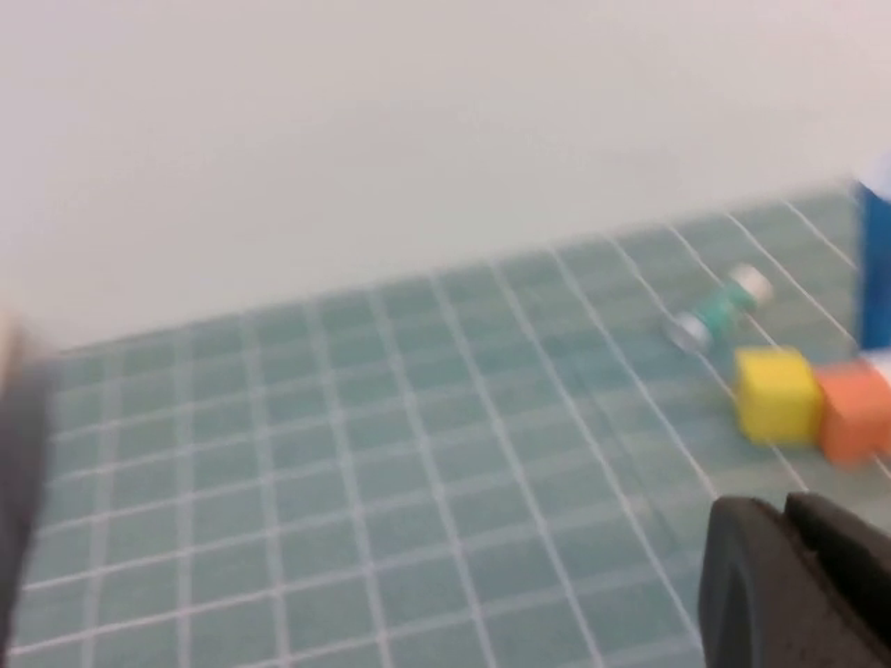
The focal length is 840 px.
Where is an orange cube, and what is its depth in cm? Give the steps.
Position in the image: (855, 427)
Edges: (852, 362), (856, 461)
Size in the image = sqrt((856 - 852)^2 + (461 - 362)^2) = 99 px
Real size: about 5.5 cm
Distance = focal length * real size / size in the image = 840 * 5.5 / 99 = 46.7 cm
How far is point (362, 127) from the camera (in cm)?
57.6
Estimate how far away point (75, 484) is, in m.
0.511
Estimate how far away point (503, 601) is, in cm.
42.2
